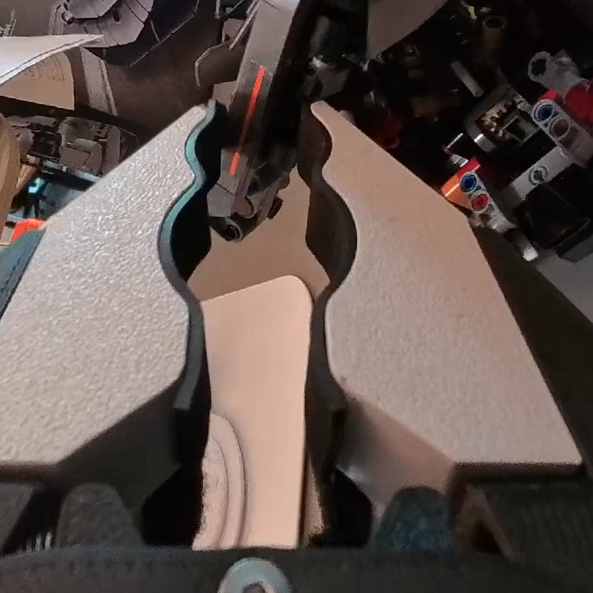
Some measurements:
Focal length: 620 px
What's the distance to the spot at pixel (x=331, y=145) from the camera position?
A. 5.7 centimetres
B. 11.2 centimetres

B

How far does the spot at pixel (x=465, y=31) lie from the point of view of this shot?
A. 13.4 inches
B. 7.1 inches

B

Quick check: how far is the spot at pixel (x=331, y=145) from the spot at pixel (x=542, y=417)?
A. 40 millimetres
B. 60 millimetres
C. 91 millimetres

B

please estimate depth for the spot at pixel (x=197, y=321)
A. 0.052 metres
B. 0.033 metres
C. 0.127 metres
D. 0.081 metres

D

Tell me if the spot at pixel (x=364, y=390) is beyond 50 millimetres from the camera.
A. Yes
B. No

A

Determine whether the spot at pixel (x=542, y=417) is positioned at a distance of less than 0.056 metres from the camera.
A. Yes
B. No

B

